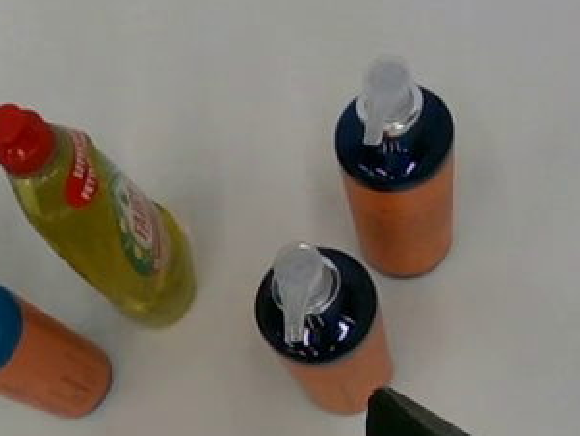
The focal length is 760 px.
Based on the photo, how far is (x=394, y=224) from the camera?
0.406 meters

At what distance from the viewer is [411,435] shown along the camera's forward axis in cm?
12.4

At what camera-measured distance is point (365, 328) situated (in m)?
0.339

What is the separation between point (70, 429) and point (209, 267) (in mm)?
144

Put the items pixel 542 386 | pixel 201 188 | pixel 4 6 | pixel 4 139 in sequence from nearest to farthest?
pixel 4 139, pixel 542 386, pixel 201 188, pixel 4 6

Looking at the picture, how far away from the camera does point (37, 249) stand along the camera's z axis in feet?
1.779

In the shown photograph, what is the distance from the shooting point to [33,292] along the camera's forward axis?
1.732ft

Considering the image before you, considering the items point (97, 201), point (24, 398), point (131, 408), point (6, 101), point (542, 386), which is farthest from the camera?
point (6, 101)

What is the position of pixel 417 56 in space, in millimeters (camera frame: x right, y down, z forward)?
(84, -108, 546)

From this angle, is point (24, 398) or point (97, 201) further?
point (24, 398)

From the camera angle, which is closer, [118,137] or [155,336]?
[155,336]

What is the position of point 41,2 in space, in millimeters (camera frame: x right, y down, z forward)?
(-213, -184, 640)

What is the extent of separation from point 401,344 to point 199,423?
0.134 m

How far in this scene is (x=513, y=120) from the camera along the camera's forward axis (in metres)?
0.514

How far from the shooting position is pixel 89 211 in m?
0.374

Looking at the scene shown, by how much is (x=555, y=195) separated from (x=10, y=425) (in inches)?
15.05

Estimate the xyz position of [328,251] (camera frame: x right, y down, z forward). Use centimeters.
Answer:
(1.7, 1.6, 35.5)

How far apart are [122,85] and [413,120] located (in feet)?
0.999

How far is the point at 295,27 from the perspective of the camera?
577 mm

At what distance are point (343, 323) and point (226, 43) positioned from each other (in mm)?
314

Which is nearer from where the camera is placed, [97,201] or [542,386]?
[97,201]

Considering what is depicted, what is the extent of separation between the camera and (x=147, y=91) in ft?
1.902

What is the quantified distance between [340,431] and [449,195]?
0.152 metres
